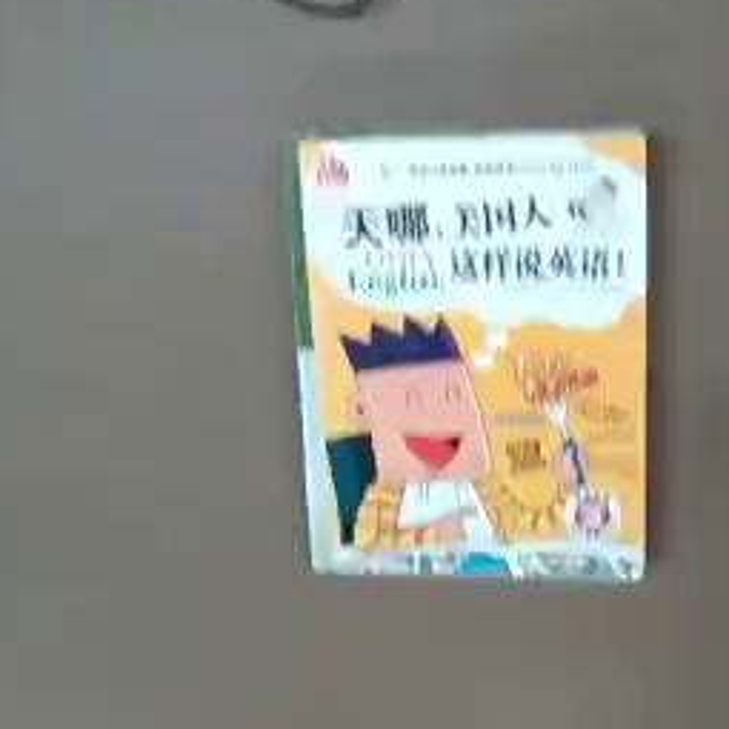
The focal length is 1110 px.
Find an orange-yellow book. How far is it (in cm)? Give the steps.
Position in the image: (478, 361)
Edge pixels: (473, 135), (473, 573)
Span in the image = 573 − 135 = 438 px
True span ≈ 23.6 cm
Distance = focal length × true span ÷ span in the image = 1110 × 23.6 ÷ 438 = 59.8 cm
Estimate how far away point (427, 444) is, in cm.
60.5
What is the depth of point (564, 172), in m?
0.554
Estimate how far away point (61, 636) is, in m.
0.692
